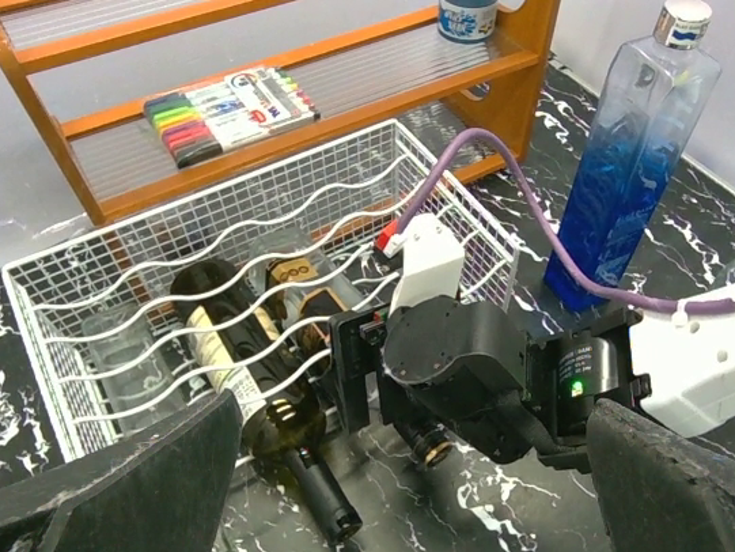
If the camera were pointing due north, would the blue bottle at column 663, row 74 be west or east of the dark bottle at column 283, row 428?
east

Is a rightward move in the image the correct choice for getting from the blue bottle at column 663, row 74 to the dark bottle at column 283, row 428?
no

